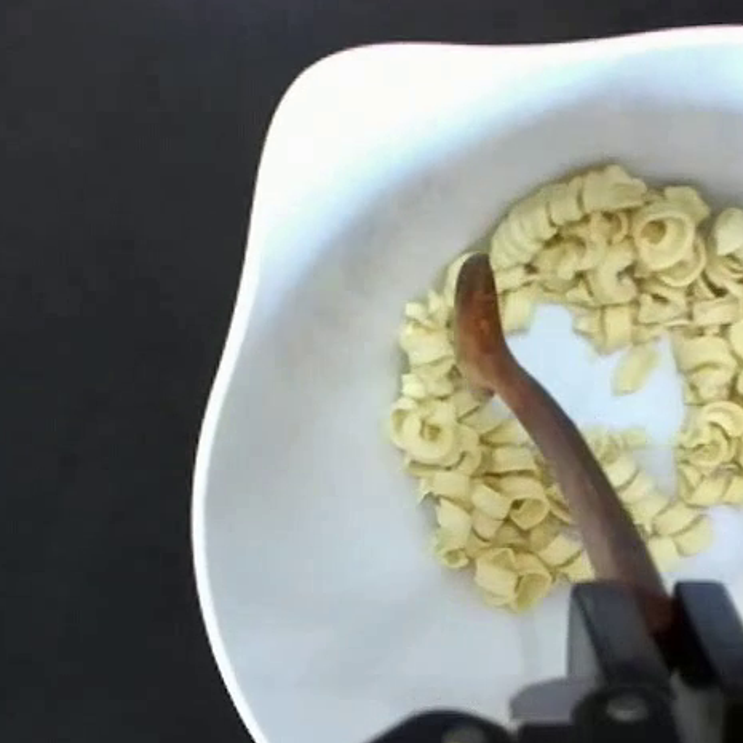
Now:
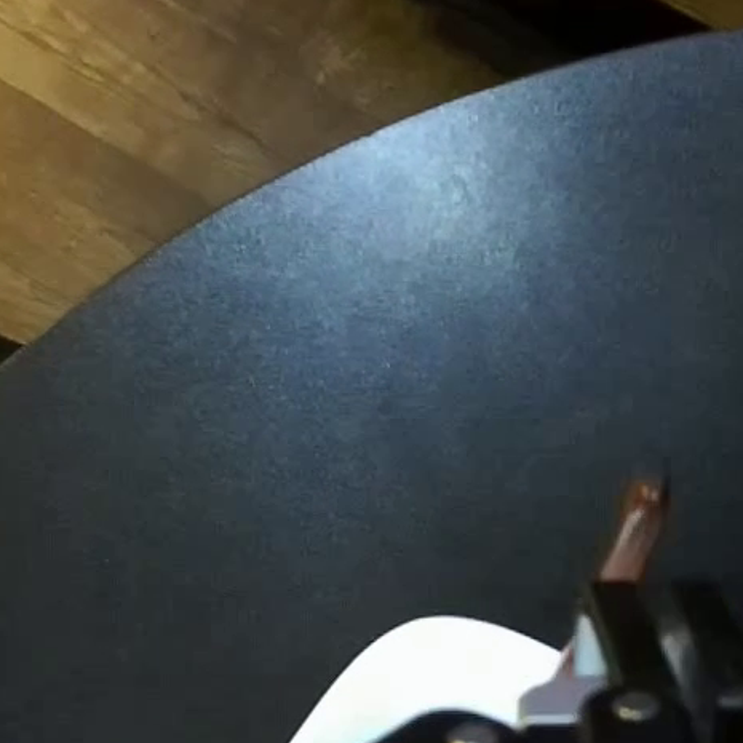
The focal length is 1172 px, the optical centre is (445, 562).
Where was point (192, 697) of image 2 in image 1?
[86, 70]
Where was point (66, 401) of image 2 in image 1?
out of view
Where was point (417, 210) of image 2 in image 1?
out of view
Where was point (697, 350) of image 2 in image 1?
out of view
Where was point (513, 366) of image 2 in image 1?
out of view
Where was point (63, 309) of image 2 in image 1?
out of view
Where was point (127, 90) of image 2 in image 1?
out of view
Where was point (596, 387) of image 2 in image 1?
out of view
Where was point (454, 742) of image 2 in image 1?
on the gripper
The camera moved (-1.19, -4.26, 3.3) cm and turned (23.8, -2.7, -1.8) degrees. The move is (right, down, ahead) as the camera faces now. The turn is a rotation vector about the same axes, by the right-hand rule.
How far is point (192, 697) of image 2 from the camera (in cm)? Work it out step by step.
Match in image 1: (86, 70)
Lens distortion: small
With the camera's turn undone = (86, 70) rotated by (-23.8, 2.7, 1.8) degrees = (179, 577)
Shift in y = 577 − 697 = -120 px
Pixels from centre = 577 − 562 = 15 px
Depth = (focal length × move down − pixels from centre × move ahead) / shift = (1172 × (-4.26) − 15 × 3.3) / (-120) = (-4992.72 − 49.5) / (-120) = -5042.22 / (-120) = 42.0 cm
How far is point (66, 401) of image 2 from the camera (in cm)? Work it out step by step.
Match in image 1: out of view, so can't triangulate
Depth ≈ 41.3 cm
